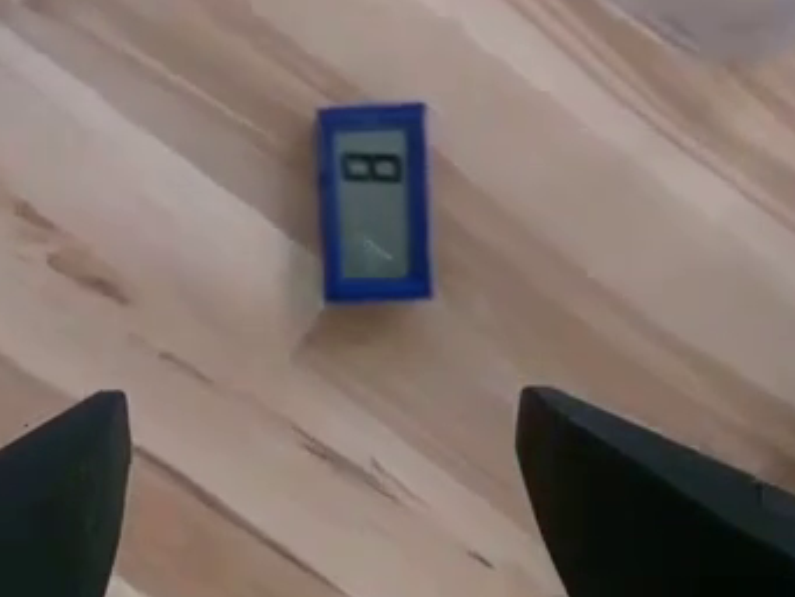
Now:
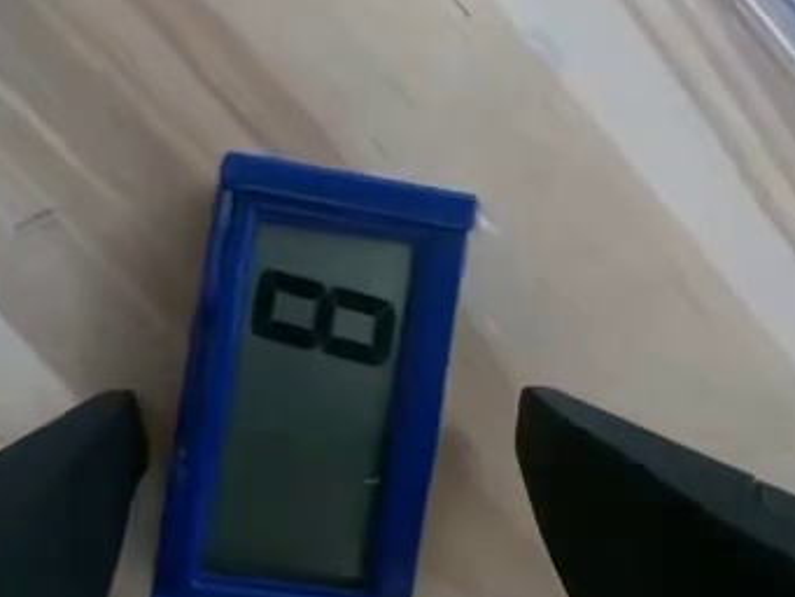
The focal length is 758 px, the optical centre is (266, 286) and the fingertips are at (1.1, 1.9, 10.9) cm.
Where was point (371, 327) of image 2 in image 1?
[392, 167]
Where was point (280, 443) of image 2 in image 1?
[358, 218]
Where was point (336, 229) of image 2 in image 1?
[370, 130]
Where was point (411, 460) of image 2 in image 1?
[419, 218]
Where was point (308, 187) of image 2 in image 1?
[355, 115]
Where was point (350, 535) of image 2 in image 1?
[401, 256]
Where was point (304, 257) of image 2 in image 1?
[358, 145]
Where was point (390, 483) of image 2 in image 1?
[413, 231]
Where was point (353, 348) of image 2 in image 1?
[386, 177]
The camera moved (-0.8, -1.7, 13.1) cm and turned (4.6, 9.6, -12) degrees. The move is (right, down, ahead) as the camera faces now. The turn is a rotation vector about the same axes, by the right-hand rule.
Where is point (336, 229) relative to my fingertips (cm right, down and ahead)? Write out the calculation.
In image 1: (370, 130)
Lens distortion: small
Corrected for the turn = (370, 130) rotated by (-4.6, -9.6, 12) degrees = (266, 205)
Disparity in x = 266 - 336 = -70 px
Pixels from centre = 266 - 266 = 0 px
Depth = (focal length × move right - pixels from centre × move ahead) / disparity = (758 × (-0.8) - 0 × 13.1) / (-70) = (-606.4 - 0) / (-70) = -606.4 / (-70) = 8.7 cm
Right of the camera = (x - centre x) × depth / focal length = (336 - 266) × 8.7 / 758 = 0.8 cm
Down from the camera = (y - centre y) × depth / focal length = (229 - 286) × 8.7 / 758 = -0.7 cm
Offset = (right, down, depth) - fingertips = (0.8, -0.7, 8.7) - (1.1, 1.9, 10.9) = (-0.3, -2.6, -2.2) cm
If I closed now, would that point be between the fingertips? no
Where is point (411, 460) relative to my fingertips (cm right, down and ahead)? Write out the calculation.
In image 1: (419, 218)
Lens distortion: small
Corrected for the turn = (419, 218) rotated by (-4.6, -9.6, 12) degrees = (295, 299)
Disparity in y = 299 - 460 = -161 px
Pixels from centre = 299 - 286 = 13 px
Depth = (focal length × move down - pixels from centre × move ahead) / disparity = (758 × (-1.7) - 13 × 13.1) / (-161) = (-1288.6 - 170.3) / (-161) = -1458.9 / (-161) = 9.1 cm
Right of the camera = (x - centre x) × depth / focal length = (411 - 266) × 9.1 / 758 = 1.7 cm
Down from the camera = (y - centre y) × depth / focal length = (460 - 286) × 9.1 / 758 = 2.1 cm
Offset = (right, down, depth) - fingertips = (1.7, 2.1, 9.1) - (1.1, 1.9, 10.9) = (0.6, 0.2, -1.8) cm
If I closed now, would that point be between the fingertips? yes
